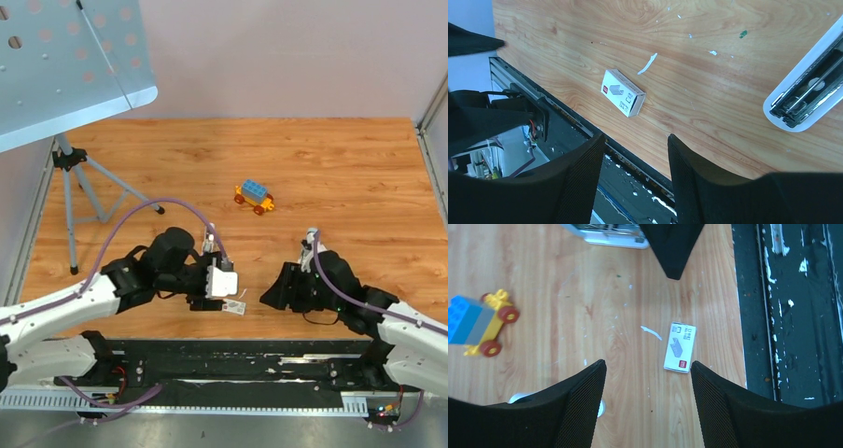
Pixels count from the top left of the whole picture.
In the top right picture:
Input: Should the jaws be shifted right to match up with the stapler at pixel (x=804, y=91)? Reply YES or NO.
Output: YES
